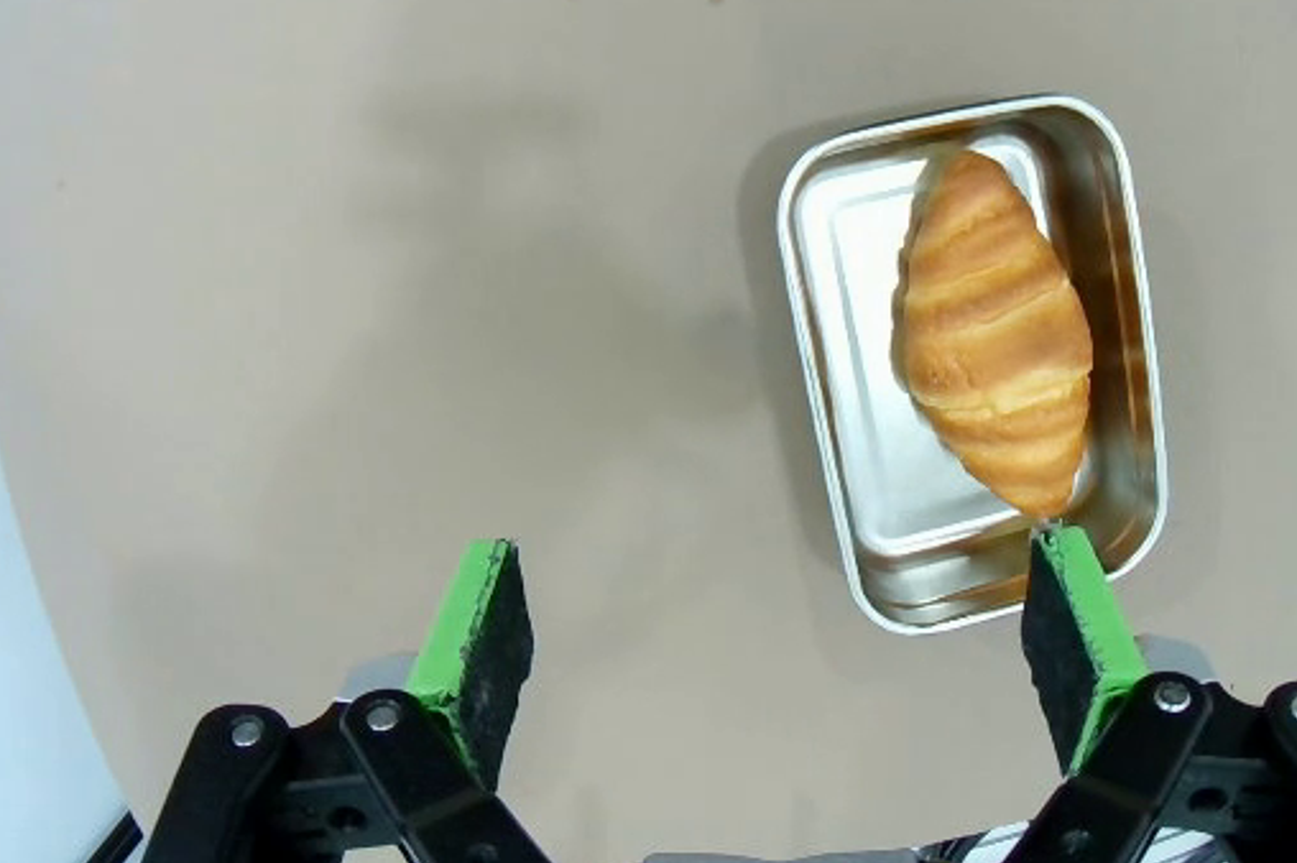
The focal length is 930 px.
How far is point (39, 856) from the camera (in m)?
0.788
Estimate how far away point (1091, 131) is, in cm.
31.3
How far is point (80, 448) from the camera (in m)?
0.345
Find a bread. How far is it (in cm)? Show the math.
Position in the image: (997, 340)
Edge pixels: (997, 164), (997, 494)
Size in pixels = 494 - 164 = 330 px
Physical size ≈ 12.4 cm
Distance = focal length · physical size / size in pixels = 930 · 12.4 / 330 = 34.9 cm
